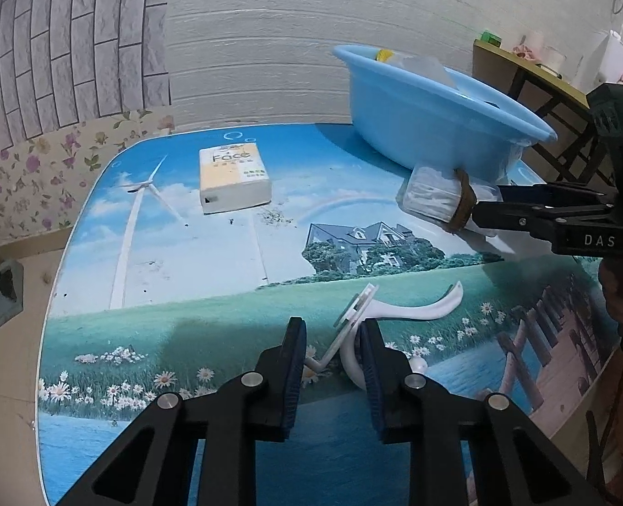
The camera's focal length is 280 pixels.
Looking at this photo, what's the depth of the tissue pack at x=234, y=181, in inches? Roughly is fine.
7
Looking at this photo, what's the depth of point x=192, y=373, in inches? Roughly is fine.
4
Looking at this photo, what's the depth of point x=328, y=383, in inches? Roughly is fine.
5
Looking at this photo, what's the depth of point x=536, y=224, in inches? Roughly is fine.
5
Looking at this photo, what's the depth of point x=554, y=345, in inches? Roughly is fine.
5
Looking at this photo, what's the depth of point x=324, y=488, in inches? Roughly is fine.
3
